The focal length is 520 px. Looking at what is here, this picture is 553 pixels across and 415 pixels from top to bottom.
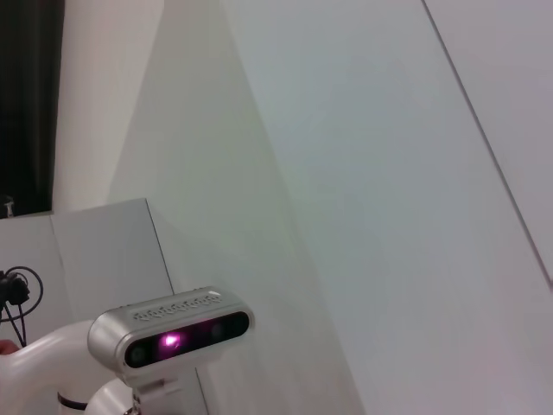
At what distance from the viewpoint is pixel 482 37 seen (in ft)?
1.738

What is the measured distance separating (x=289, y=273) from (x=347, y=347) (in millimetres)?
258

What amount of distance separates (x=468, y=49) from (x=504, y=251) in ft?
0.689

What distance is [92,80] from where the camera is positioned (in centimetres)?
251.3

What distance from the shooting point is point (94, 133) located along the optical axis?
2.587 metres

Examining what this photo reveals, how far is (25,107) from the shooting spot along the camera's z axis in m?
3.842

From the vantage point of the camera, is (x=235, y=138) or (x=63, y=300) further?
(x=63, y=300)

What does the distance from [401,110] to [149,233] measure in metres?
1.537

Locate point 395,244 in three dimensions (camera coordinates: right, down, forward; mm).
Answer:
(147, 46, 680)

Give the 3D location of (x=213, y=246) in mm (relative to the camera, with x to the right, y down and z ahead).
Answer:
(-187, 104, 1427)

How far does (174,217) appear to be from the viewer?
1708 millimetres

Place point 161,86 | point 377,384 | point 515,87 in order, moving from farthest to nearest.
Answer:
point 161,86 > point 377,384 > point 515,87

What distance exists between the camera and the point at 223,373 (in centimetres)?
153.9

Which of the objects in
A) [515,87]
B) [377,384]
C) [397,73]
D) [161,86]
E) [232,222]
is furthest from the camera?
[161,86]

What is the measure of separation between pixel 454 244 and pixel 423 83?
7.34 inches

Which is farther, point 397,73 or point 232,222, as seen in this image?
point 232,222

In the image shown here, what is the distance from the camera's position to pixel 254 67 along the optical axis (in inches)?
38.63

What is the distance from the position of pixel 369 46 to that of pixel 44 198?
406.5cm

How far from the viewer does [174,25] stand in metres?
1.426

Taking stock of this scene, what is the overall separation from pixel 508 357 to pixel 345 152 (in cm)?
34.4

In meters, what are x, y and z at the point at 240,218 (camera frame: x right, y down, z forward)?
(-0.098, 0.022, 1.230)

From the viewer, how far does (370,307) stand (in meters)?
0.756

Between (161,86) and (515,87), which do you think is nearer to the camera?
(515,87)
